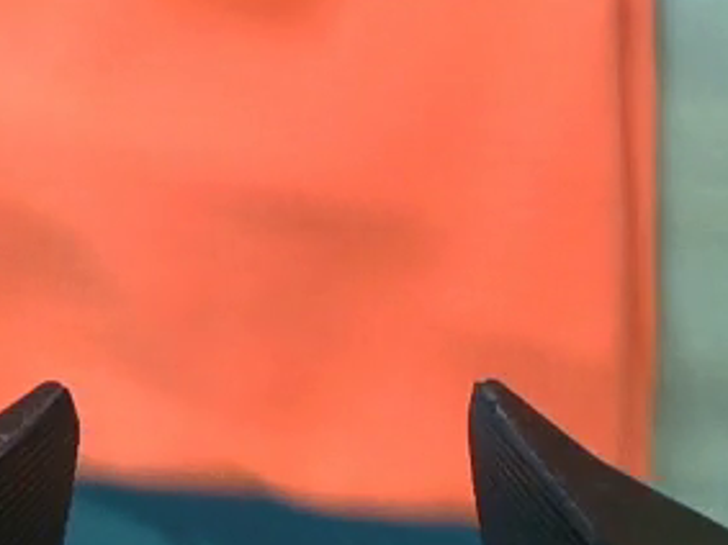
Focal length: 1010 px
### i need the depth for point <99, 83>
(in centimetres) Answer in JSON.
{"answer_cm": 27.2}

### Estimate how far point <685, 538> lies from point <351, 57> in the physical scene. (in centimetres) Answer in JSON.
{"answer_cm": 17.2}

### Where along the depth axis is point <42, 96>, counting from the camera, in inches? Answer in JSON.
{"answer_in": 11.1}

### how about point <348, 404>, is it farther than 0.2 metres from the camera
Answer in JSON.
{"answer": true}

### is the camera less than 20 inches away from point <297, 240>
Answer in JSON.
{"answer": true}

